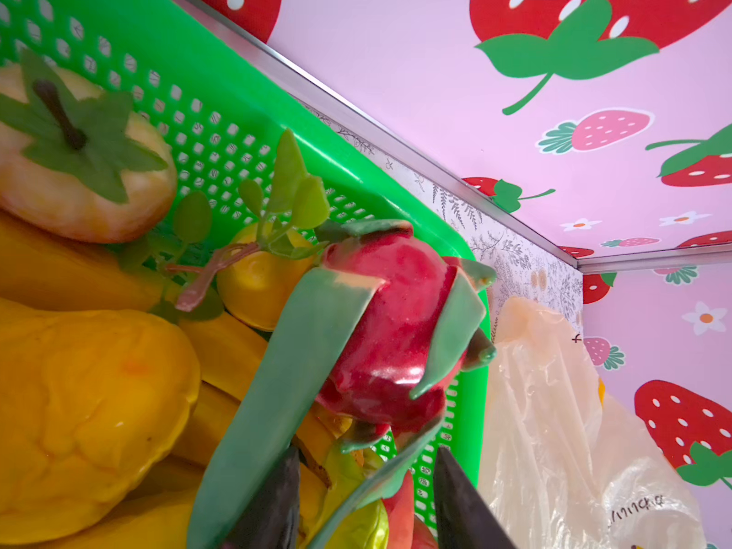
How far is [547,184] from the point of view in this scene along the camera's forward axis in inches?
17.14

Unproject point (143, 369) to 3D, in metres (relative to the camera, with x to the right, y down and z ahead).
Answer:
(-0.066, 0.026, 0.091)

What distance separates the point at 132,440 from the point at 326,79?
11.28 inches

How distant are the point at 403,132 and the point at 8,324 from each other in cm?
33.6

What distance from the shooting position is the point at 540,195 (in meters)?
0.467

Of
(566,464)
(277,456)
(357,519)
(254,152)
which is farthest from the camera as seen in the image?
(566,464)

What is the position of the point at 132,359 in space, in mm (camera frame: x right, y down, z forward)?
(-69, 23, 90)

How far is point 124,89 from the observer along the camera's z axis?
0.118 m

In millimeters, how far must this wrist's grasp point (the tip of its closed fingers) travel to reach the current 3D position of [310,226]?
82

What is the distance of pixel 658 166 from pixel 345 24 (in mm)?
406

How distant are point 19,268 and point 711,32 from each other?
1.361ft

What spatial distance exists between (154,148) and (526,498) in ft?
1.159

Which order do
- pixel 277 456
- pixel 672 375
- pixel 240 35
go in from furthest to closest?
pixel 672 375, pixel 240 35, pixel 277 456

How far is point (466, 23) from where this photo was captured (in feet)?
0.751

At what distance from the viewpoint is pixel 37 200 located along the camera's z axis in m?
0.097

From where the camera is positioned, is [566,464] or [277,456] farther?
[566,464]

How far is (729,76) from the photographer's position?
10.15 inches

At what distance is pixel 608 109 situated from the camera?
298 mm

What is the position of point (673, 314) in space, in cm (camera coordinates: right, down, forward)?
(67.0, 8.3, 65.8)

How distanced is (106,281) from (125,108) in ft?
0.198

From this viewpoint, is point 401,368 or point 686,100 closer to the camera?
point 401,368

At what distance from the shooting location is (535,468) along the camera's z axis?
0.272m

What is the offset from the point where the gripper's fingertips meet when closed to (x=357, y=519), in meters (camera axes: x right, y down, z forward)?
(-0.003, 0.024, 0.011)

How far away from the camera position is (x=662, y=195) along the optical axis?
447mm

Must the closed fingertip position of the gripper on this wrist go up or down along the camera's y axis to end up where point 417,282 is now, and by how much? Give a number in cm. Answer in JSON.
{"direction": "up", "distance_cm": 5.2}

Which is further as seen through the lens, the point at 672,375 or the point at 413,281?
the point at 672,375

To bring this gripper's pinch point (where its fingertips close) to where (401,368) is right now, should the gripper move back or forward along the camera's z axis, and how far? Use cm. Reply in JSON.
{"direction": "forward", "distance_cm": 2.0}
